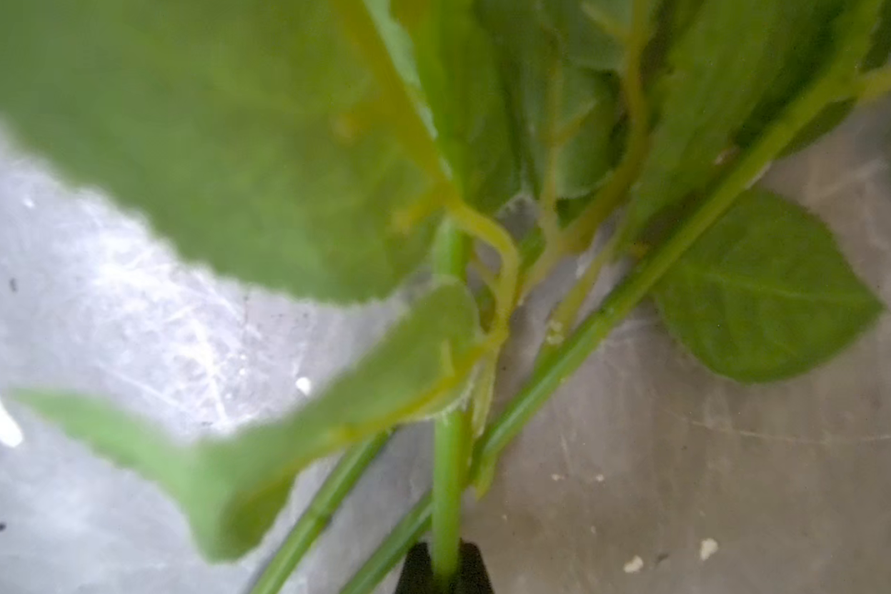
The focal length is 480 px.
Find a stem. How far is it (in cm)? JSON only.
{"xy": [355, 462], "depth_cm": 9.6}
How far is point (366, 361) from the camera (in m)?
0.090
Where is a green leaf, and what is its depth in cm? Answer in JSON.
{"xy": [764, 304], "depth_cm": 9.4}
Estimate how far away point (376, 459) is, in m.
0.098
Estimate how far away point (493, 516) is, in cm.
10.4
